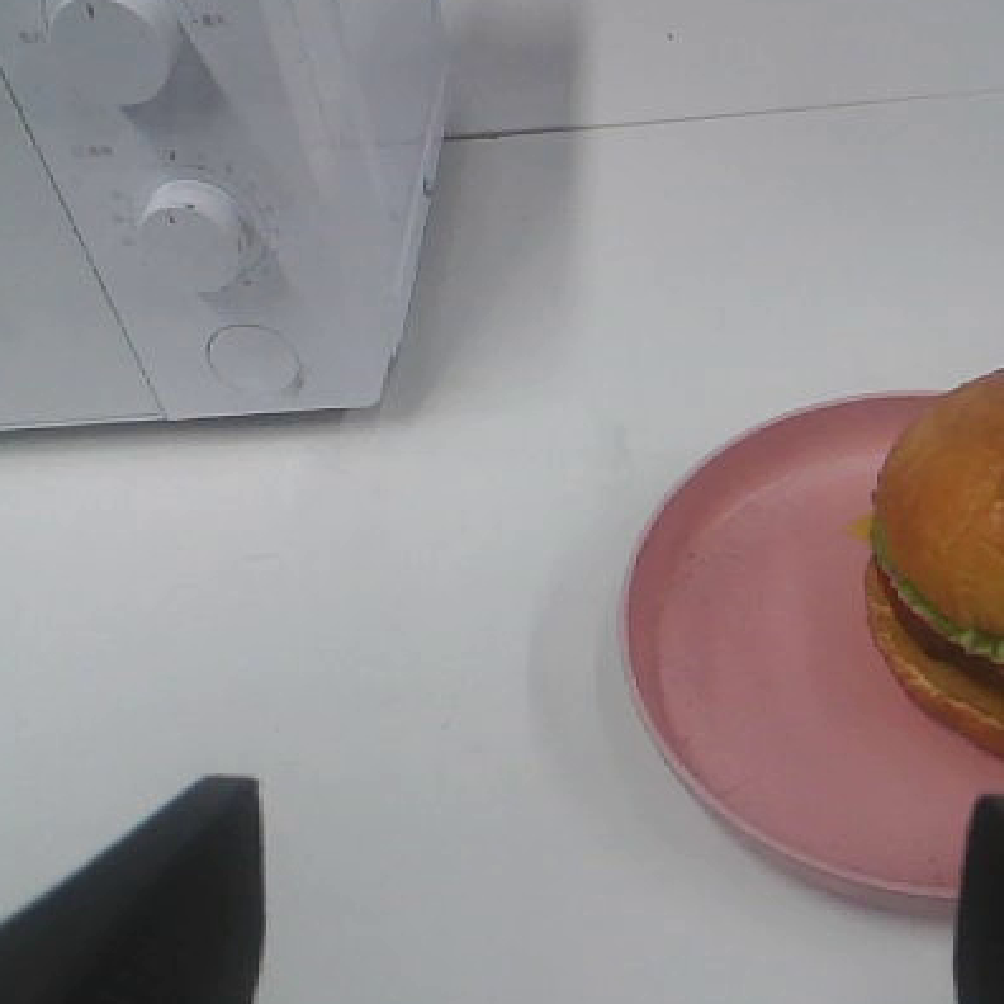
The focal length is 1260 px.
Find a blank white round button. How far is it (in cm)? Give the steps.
Position in the image: (254, 361)
Opposite edges: (209, 361), (300, 361)
Size in pixels = 300 - 209 = 91 px
Actual size ≈ 3.7 cm
Distance from the camera = focal length * actual size / size in pixels = 1260 * 3.7 / 91 = 51.2 cm
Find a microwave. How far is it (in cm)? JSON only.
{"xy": [107, 199], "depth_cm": 46.2}
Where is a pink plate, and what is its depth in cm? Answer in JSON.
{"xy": [766, 698], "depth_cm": 42.5}
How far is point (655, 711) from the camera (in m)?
0.410
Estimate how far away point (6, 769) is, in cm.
44.1
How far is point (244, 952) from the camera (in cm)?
11.3
